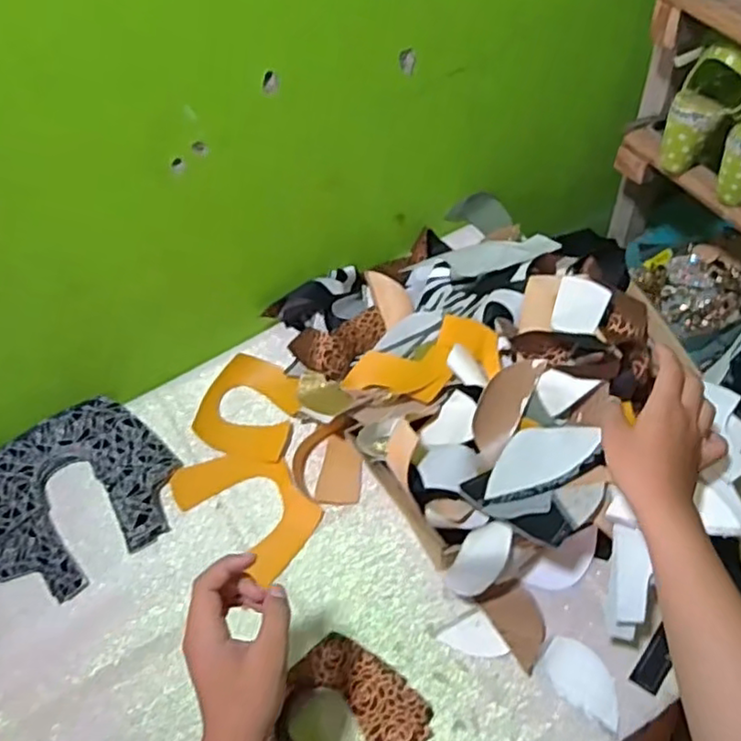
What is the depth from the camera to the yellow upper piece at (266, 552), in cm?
72.1
